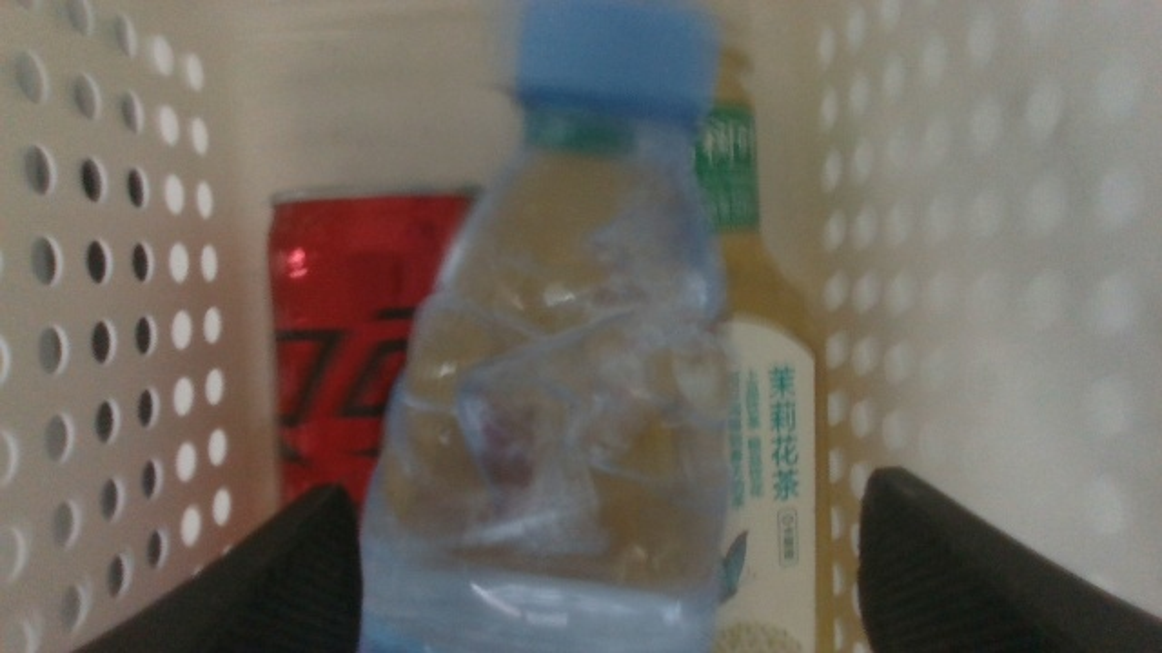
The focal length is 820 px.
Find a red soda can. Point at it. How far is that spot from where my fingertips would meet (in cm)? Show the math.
Where the fingertips would meet: at (608, 540), depth ~ 11.9 cm
Red soda can: at (347, 345), depth ~ 19.7 cm
Forward = object depth - fingertip depth = 19.7 - 11.9 = 7.8 cm
Right of the fingertips ~ -6.0 cm
Down from the fingertips ~ -2.7 cm
Straight-line distance = sqrt(forward**2 + right**2 + down**2) = sqrt(7.8**2 + (-6.0)**2 + (-2.7)**2) = 10.2 cm
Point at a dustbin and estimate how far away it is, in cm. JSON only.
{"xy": [109, 272], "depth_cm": 18.0}
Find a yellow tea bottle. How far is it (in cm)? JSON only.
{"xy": [772, 418], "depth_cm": 21.4}
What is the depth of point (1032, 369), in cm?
15.2
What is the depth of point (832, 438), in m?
0.227
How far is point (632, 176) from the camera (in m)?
0.205
